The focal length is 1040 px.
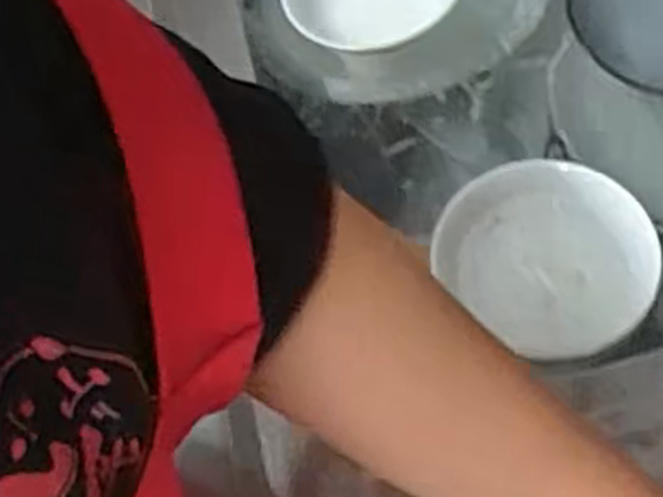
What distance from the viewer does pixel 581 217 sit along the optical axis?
0.618 metres

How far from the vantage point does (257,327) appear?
0.338 m

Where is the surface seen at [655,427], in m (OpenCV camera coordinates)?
(0.162, 0.090, 0.515)

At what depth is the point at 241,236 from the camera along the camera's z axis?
32.8 cm

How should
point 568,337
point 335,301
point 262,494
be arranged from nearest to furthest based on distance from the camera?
point 335,301 → point 262,494 → point 568,337

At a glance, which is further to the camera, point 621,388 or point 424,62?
point 424,62

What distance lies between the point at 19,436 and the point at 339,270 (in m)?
0.161

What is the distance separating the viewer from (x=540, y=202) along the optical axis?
0.625 meters

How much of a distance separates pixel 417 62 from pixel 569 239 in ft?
0.593

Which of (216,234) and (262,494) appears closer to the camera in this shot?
(216,234)

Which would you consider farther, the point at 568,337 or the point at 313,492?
the point at 568,337

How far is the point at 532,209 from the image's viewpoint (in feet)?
2.057

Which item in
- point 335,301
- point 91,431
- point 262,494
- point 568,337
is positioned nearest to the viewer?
point 91,431

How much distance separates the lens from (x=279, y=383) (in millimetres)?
409

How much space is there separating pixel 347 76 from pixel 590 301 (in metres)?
0.245

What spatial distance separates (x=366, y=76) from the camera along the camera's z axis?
734 mm

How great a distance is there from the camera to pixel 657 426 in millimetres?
516

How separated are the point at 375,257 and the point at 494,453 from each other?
89 mm

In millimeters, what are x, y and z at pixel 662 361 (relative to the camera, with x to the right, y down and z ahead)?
(172, 59, 533)

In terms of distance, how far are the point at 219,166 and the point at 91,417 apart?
0.084 m

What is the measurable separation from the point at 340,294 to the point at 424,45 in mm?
360

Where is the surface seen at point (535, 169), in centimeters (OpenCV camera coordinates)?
(12.5, -4.8, 62.9)

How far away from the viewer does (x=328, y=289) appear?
1.300 feet
